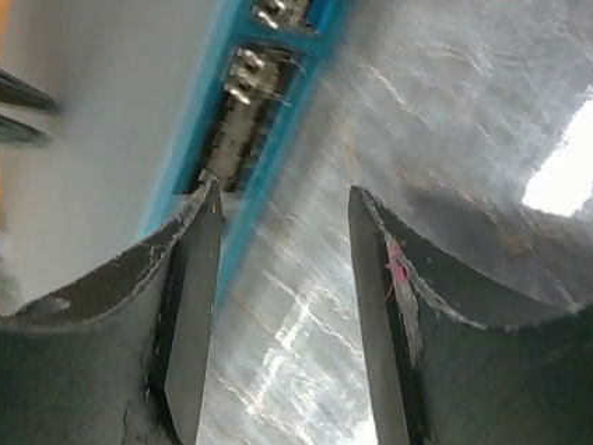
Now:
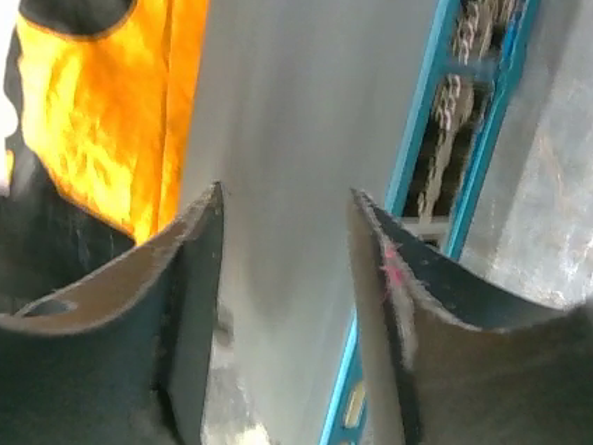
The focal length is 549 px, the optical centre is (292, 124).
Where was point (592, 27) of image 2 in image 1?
[417, 11]
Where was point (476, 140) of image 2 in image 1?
[281, 114]
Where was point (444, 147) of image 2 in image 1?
[242, 121]
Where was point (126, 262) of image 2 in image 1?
on the gripper
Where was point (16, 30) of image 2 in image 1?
out of view
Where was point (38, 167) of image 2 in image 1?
out of view
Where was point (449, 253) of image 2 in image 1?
[241, 234]
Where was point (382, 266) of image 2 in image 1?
on the gripper
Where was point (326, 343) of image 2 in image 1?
hidden
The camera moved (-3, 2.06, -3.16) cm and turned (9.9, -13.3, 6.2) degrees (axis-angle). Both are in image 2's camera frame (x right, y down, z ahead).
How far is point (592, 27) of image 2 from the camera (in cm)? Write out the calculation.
Match in image 1: (417, 11)
Lens distortion: small
With the camera's turn undone = (417, 11) rotated by (-9.9, 13.3, -6.2) degrees = (547, 82)
Disparity in y = 82 - 27 = 55 px
Pixels from centre = 82 - 124 = -42 px
Depth = (focal length × move down - pixels from centre × move ahead) / disparity = (549 × 2.06 - (-42) × (-3.16)) / 55 = (1130.94 - 132.72) / 55 = 998.22 / 55 = 18.1 cm
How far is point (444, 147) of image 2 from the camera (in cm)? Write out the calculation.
Match in image 1: (242, 121)
Lens distortion: small
With the camera's turn undone = (242, 121) rotated by (-9.9, 13.3, -6.2) degrees = (376, 216)
Disparity in y = 216 - 147 = 69 px
Pixels from centre = 216 - 124 = 92 px
Depth = (focal length × move down - pixels from centre × move ahead) / disparity = (549 × 2.06 - 92 × (-3.16)) / 69 = (1130.94 - (-290.72)) / 69 = 1421.66 / 69 = 20.6 cm
